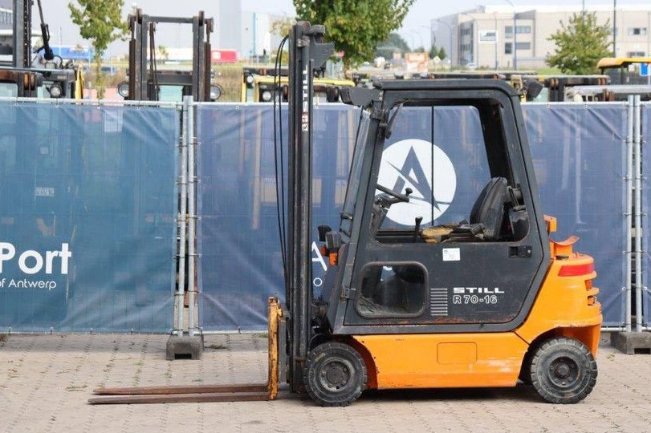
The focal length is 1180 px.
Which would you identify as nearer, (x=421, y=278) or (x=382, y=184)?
(x=421, y=278)

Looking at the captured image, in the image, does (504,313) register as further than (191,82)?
No

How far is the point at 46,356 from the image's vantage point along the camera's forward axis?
36.1 ft

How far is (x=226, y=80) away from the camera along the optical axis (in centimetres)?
5539

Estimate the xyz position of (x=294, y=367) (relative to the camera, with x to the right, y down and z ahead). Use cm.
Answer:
(-24, 116, 908)

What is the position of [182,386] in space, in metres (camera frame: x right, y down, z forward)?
(-1.14, 1.36, 9.47)

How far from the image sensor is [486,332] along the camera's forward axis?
28.7 ft

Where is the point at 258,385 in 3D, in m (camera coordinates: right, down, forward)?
(-0.53, 1.35, 9.47)

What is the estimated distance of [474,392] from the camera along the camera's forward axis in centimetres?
940

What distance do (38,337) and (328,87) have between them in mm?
7295

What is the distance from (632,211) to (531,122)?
127 centimetres

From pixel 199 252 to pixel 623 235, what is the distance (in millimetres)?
3937

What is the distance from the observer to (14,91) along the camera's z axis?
56.5ft

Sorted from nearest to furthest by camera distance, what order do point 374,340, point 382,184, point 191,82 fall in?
point 374,340 → point 382,184 → point 191,82

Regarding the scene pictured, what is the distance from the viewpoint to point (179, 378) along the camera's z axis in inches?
392

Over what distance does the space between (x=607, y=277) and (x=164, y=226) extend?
4129 mm

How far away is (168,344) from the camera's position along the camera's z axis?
10.8m

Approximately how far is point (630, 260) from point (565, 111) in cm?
152

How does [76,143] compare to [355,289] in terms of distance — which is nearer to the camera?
[355,289]

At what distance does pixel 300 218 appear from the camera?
894 cm

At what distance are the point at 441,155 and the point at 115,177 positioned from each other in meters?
2.98

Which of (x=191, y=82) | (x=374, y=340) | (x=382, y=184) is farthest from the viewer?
(x=191, y=82)

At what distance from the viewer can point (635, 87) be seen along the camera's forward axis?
65.9 feet
